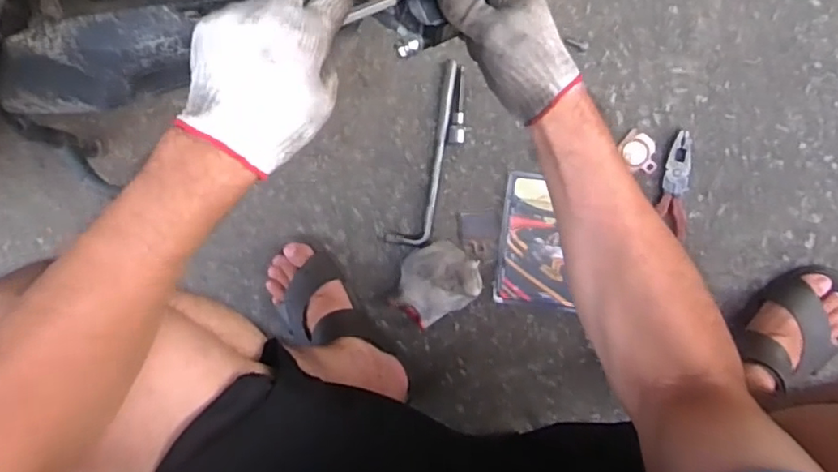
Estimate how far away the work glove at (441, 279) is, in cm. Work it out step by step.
Edges: (465, 251), (406, 316)
Actual size ≈ 11.0 cm
Size in the image = sqrt((465 - 406)^2 + (316 - 251)^2) = 88 px
Focal length ≈ 580 px
Depth = focal length * actual size / size in the image = 580 * 11.0 / 88 = 72.5 cm
